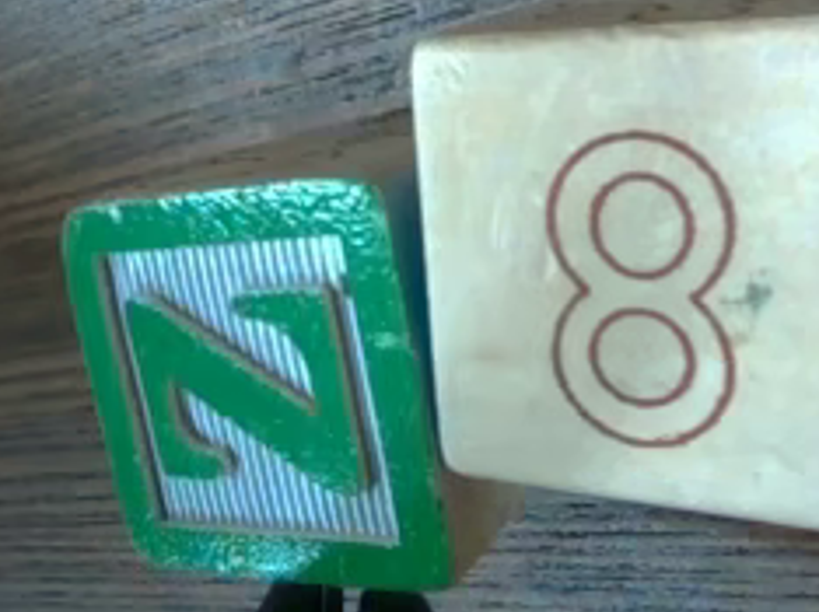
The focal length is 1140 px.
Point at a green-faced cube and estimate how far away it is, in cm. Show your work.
Pixel: (243, 292)
Opposite edges: (241, 189), (340, 583)
Span in pixels = √((340 − 241)² + (583 − 189)²) = 406 px
Real span ≈ 2.9 cm
Distance = focal length × real span / span in pixels = 1140 × 2.9 / 406 = 8.1 cm
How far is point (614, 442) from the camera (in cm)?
6.8
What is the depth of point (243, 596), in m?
0.129
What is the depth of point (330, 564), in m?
0.081
